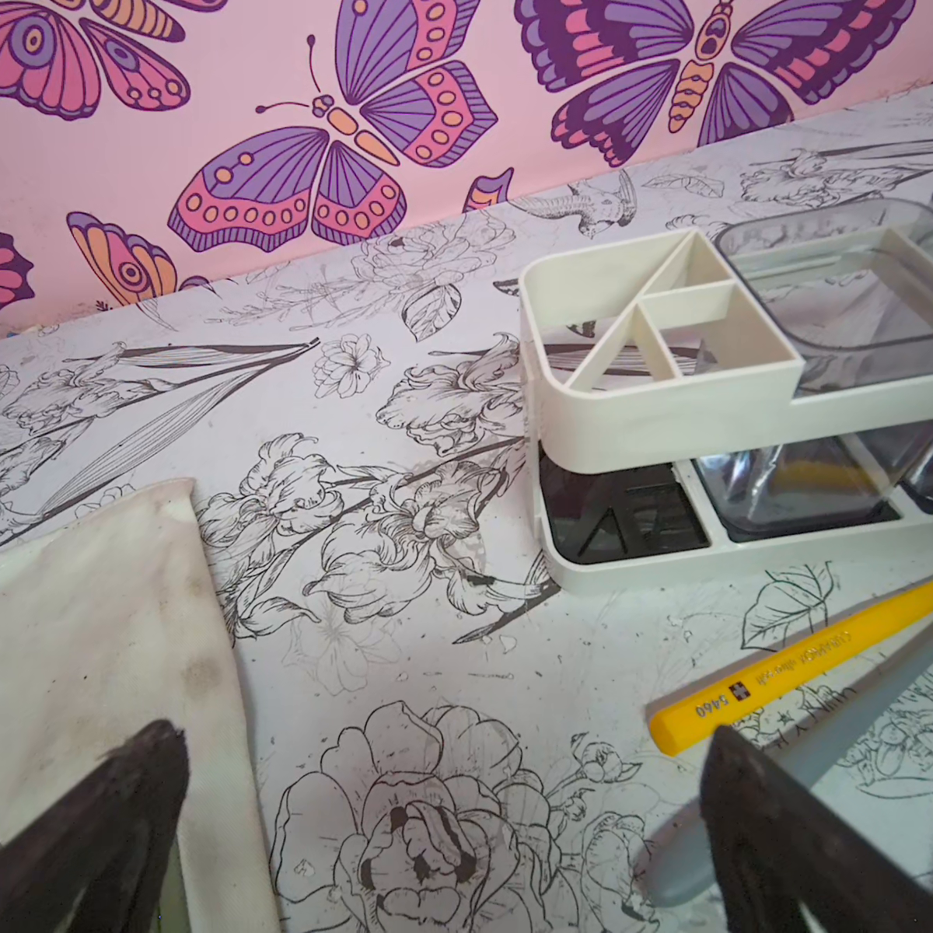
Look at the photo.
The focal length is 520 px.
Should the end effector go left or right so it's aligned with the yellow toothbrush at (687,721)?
right

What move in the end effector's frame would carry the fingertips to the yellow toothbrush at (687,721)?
right: 89 mm, then down: 78 mm, then forward: 66 mm

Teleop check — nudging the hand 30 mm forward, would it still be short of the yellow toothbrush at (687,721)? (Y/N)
Y

